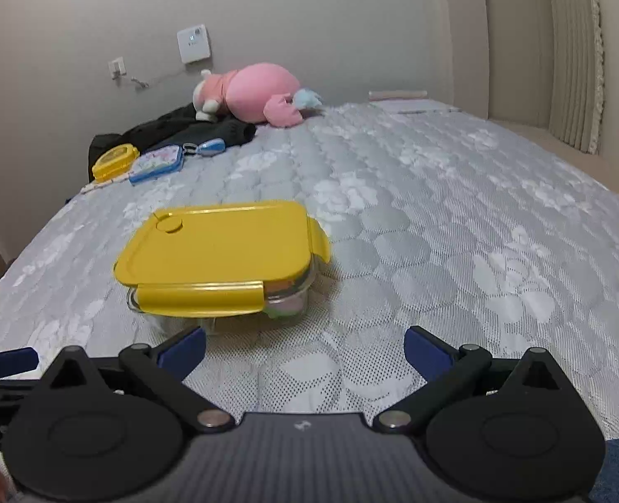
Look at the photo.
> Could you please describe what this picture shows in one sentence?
A black two-fingered gripper with blue pads faces a clear container with a yellow lid on a pale quilted bed, with a pink plush toy and other items behind it.
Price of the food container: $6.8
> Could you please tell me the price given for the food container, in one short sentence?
The food container is priced at $6.8.
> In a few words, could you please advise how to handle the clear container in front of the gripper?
Grip it firmly and keep it level.
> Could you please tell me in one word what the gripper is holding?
Nothing
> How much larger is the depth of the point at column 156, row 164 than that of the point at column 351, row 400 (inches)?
approximately 19 inches
